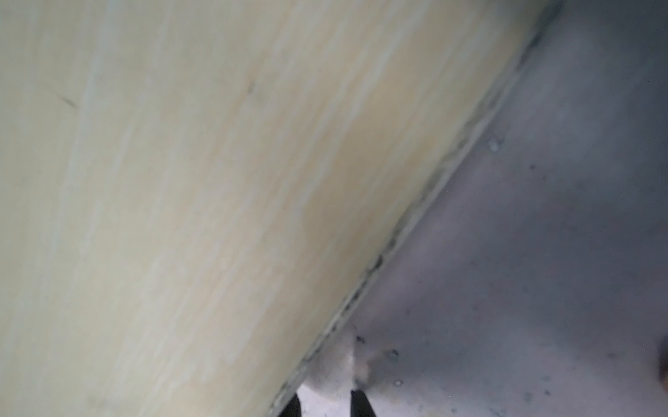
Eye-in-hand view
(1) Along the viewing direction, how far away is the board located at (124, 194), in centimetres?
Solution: 6.8 centimetres
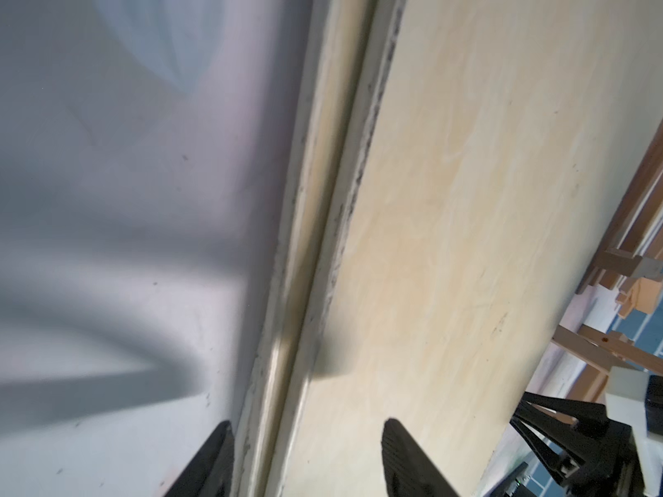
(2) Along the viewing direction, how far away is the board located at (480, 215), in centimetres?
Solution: 13.8 centimetres
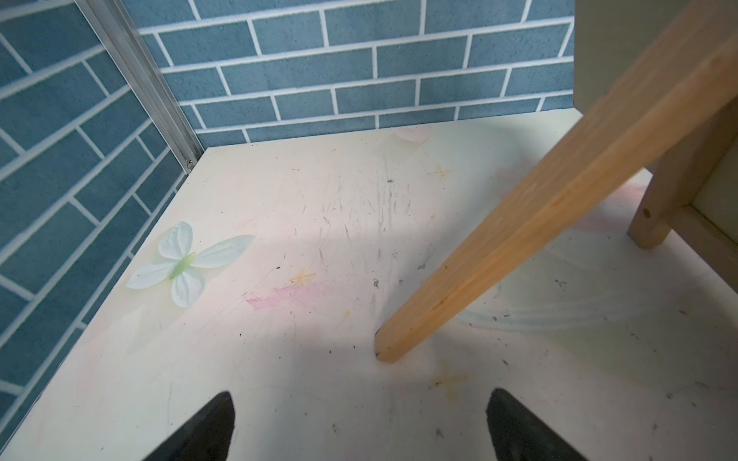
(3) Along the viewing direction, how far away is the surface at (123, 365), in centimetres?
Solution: 19.2 centimetres
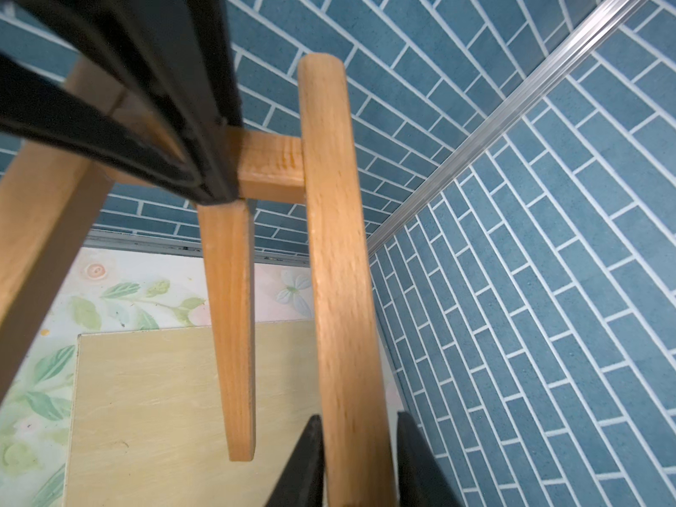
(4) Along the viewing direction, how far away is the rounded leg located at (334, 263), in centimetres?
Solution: 8.5 centimetres
